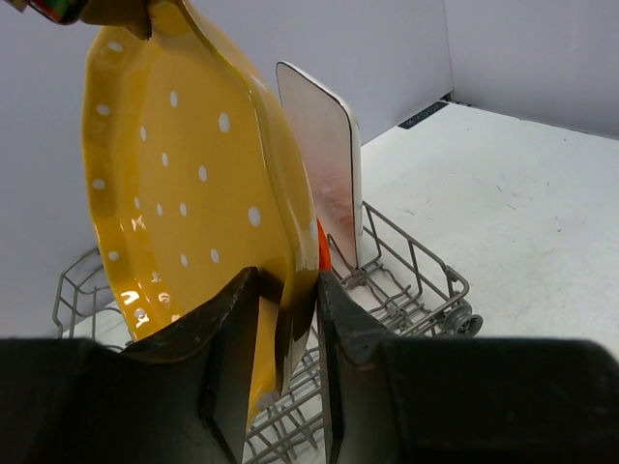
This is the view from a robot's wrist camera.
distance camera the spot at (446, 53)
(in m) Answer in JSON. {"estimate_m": 0.752}
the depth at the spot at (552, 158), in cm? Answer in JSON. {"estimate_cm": 54.3}
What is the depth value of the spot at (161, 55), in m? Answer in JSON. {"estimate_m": 0.169}
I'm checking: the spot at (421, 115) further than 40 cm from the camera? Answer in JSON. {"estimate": true}
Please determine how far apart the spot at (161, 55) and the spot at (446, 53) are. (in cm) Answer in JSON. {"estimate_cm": 73.7}
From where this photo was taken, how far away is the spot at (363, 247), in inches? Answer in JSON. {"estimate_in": 21.2}
